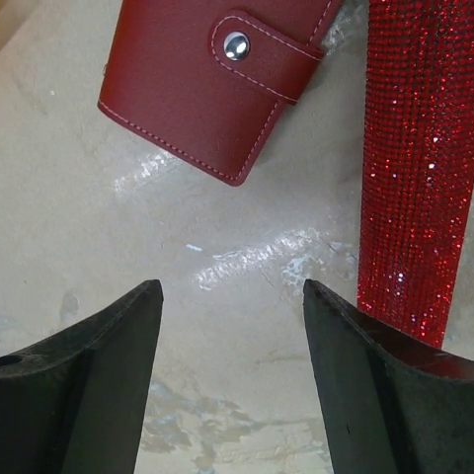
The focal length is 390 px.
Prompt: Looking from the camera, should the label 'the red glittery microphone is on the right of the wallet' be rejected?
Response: No.

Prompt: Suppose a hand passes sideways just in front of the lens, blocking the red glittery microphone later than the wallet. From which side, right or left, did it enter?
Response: Left.

